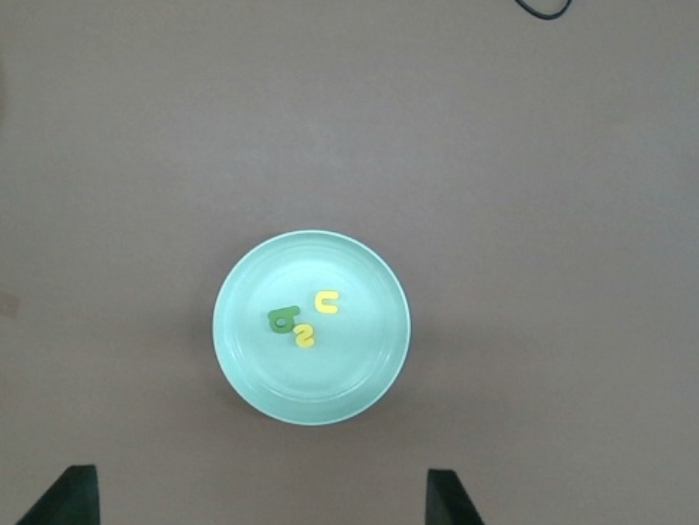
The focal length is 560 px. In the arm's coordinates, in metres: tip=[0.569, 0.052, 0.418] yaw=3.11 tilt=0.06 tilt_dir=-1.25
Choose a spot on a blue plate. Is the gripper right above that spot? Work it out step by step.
Blue plate: at (312, 315)
Where the gripper would land: (299, 313)
Offset right in the picture ≈ 0.013 m
Offset up in the picture ≈ -0.002 m
Picture right, in the arm's axes = (cos(yaw), sin(yaw)) = (cos(3.11), sin(3.11)) = (-1.000, 0.032)
Picture up, in the arm's axes = (-sin(yaw), cos(yaw)) = (-0.032, -1.000)
Move = offset right × picture right + offset up × picture up = 0.013 × (-1.000, 0.032) + (-0.002) × (-0.032, -1.000) = (-0.013, 0.002) m
New position = tip + move = (0.569, 0.052) + (-0.013, 0.002) = (0.556, 0.054) m
Length of the move = √((-0.013)² + 0.002²) = 0.013 m
Lined up (within 0.02 m)? 0.013 < 0.02, so yes
